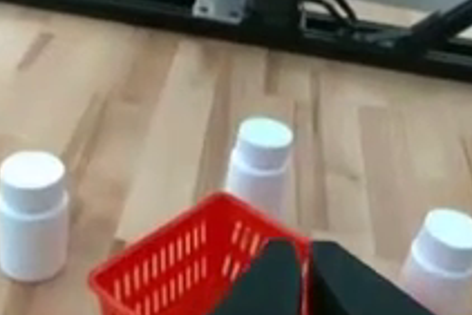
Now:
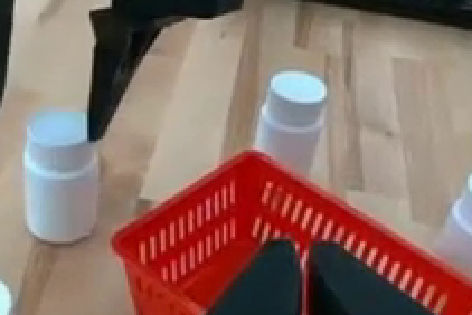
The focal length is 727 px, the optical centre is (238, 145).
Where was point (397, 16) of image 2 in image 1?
[362, 65]
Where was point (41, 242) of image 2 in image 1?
[14, 281]
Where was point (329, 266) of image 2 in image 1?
on the gripper
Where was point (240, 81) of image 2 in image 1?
[211, 127]
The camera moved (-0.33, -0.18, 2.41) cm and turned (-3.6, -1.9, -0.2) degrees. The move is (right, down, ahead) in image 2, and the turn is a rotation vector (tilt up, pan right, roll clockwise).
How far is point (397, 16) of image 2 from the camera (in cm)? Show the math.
In image 1: (362, 65)
Lens distortion: small
Corrected for the turn = (362, 65) rotated by (3.6, 1.9, 0.2) degrees = (389, 18)
Shift in x = 389 - 397 = -8 px, too small to triangulate
Estimated depth ≈ 71.1 cm
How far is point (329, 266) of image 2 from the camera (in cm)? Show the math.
In image 1: it moves with the camera, so can't triangulate
Estimated depth ≈ 9.4 cm
